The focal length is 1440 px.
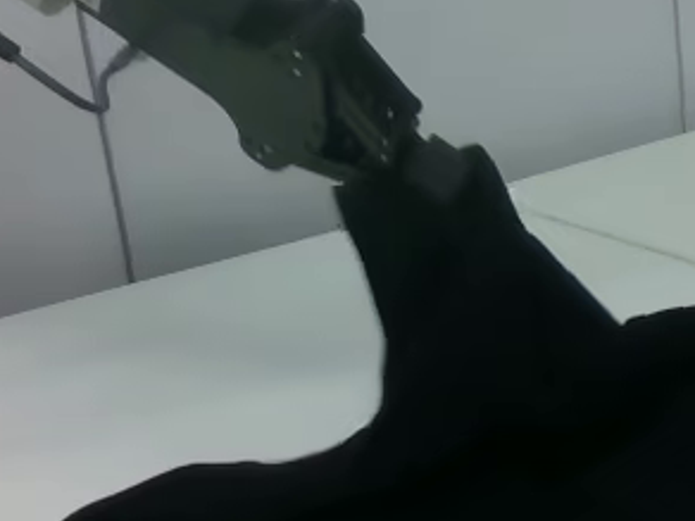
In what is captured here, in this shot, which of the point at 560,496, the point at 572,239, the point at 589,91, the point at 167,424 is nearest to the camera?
the point at 560,496

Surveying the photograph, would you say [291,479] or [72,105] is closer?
[291,479]

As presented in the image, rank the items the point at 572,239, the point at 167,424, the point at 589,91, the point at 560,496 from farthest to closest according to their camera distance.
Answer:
the point at 589,91, the point at 572,239, the point at 167,424, the point at 560,496

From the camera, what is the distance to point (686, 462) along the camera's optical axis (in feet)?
1.556

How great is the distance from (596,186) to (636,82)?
5.26 inches

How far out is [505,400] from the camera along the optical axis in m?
0.502

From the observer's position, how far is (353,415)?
566mm

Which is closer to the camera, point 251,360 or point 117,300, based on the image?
point 251,360

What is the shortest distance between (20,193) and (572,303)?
0.381m

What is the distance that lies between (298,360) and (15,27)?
0.878 feet

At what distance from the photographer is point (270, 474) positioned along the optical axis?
1.655 ft

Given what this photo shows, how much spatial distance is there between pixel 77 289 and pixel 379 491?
1.263 ft

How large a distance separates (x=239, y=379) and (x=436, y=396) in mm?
139

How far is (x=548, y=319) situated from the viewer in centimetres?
51.6

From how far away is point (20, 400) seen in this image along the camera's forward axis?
632 millimetres

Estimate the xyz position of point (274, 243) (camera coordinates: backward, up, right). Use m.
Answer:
(-0.864, 0.010, -0.043)

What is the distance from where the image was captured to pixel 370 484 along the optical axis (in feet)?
1.589

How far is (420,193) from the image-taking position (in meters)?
0.513

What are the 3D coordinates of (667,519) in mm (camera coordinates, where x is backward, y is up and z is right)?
(-441, -80, 98)

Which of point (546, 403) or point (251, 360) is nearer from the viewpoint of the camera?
point (546, 403)

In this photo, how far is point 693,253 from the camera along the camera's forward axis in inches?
27.43

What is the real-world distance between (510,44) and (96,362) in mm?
363

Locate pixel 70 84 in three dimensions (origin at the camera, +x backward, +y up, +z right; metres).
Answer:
(-0.795, 0.096, -0.150)
